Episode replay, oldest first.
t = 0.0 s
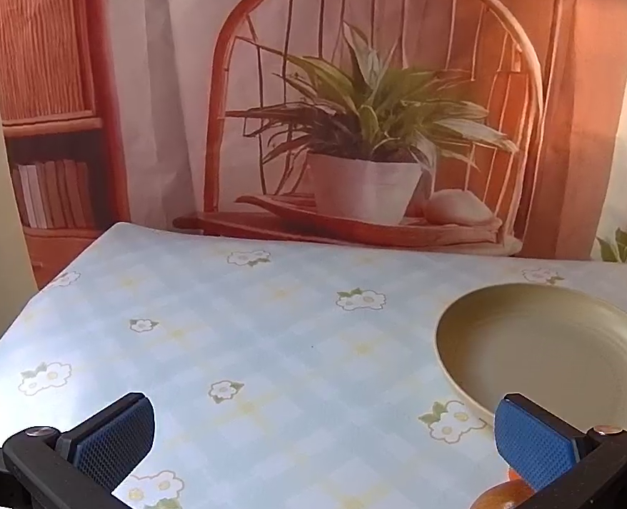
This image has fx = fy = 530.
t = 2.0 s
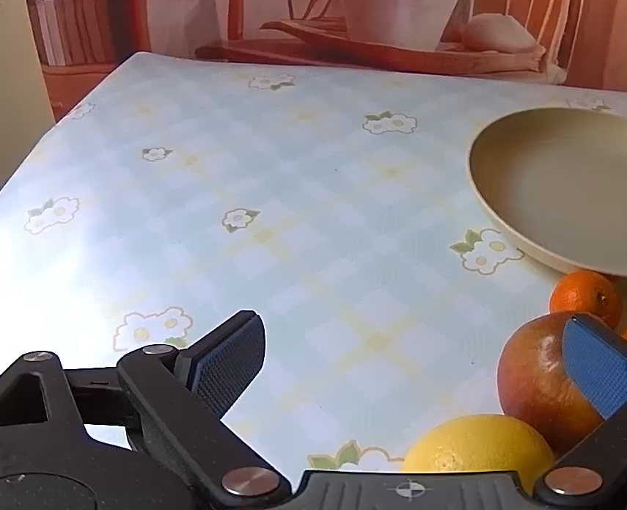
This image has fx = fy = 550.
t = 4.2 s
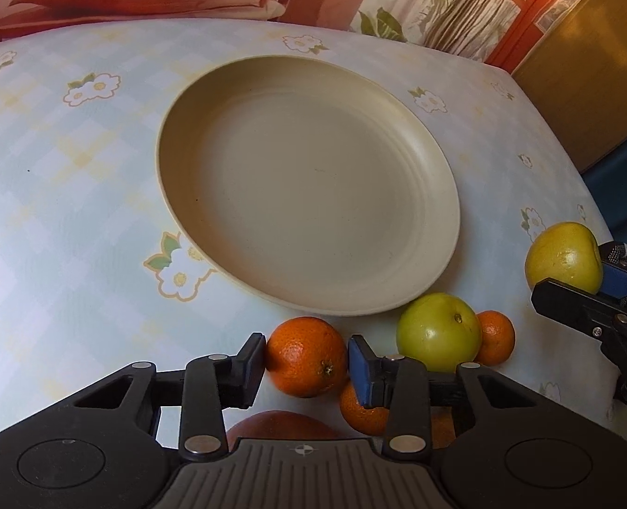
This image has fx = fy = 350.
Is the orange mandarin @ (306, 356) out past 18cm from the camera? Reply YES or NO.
NO
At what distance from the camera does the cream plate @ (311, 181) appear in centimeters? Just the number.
21.7
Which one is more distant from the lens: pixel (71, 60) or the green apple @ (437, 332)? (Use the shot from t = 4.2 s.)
pixel (71, 60)
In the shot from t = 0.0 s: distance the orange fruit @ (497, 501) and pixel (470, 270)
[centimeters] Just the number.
33.3
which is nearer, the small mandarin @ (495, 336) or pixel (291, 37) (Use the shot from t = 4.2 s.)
small mandarin @ (495, 336)
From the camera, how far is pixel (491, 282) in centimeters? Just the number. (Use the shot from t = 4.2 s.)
24.0
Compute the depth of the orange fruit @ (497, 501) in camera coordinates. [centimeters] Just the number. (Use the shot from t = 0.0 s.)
22.2
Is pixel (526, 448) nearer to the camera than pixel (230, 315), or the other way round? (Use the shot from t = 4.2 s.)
pixel (526, 448)
